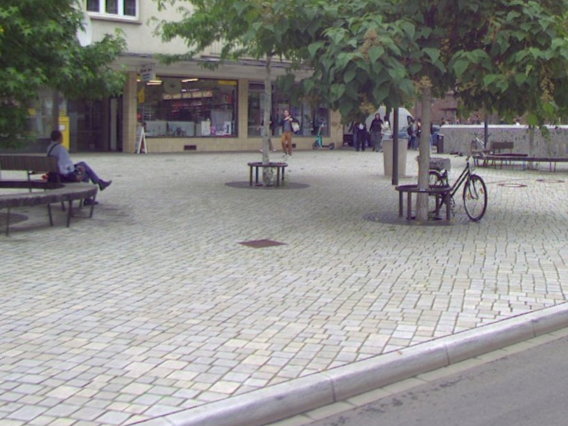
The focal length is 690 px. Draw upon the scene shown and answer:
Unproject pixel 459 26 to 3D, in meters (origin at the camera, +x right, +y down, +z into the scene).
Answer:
(2.56, -2.60, 9.80)

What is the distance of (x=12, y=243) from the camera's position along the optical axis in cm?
863

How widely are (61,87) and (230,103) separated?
20.1m

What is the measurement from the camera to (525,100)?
1099 centimetres

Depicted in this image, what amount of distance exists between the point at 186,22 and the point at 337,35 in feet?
18.3

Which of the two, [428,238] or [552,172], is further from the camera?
[552,172]

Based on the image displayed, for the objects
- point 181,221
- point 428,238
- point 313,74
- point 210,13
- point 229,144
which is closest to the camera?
point 428,238

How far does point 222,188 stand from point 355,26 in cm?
658

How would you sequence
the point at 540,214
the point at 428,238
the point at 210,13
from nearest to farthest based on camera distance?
the point at 428,238 < the point at 540,214 < the point at 210,13

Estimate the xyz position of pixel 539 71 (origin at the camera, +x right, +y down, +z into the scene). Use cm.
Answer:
(339, -179, 892)

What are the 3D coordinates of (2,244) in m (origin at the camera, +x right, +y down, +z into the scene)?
(-3.39, 0.35, 8.62)

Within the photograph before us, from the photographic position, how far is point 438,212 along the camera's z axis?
37.8ft

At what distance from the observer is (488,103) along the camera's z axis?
38.4 ft

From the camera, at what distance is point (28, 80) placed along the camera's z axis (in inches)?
374

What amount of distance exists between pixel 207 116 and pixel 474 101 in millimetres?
20423

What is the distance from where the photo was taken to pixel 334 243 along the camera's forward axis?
893 centimetres

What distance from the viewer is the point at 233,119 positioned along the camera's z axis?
30137 millimetres

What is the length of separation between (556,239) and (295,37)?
4378 mm

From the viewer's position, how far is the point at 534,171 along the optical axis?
21234mm

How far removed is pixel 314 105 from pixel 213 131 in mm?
19276

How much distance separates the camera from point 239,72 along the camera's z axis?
97.1 ft

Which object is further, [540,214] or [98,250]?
[540,214]

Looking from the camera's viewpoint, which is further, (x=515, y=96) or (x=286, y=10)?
(x=515, y=96)
